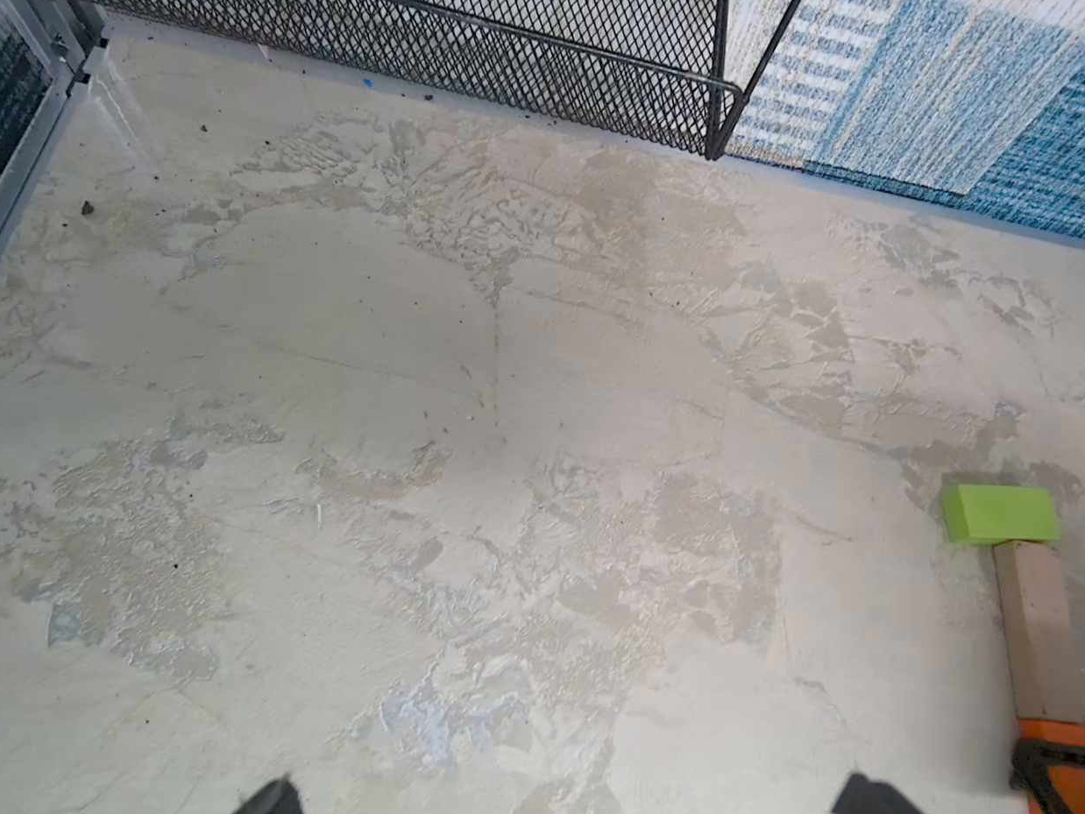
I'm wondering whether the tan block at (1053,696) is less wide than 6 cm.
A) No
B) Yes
B)
